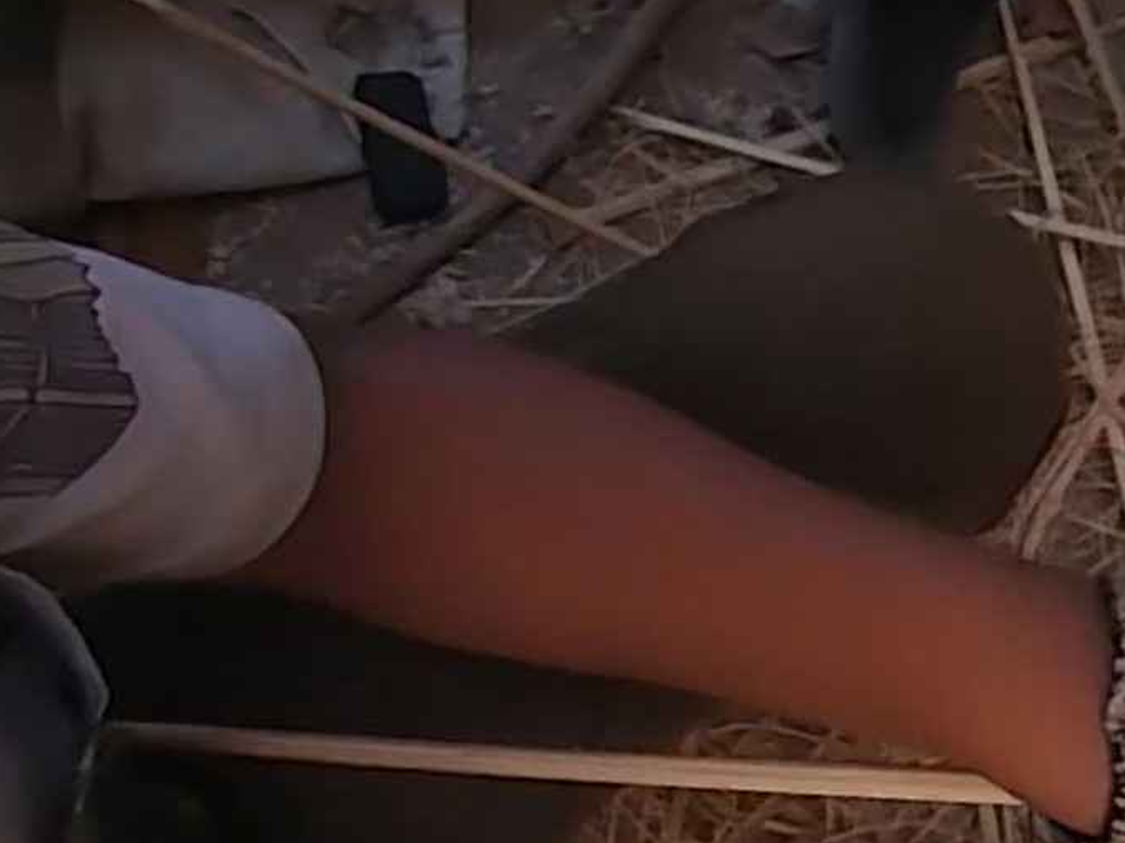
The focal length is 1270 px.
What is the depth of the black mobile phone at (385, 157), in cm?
91.8
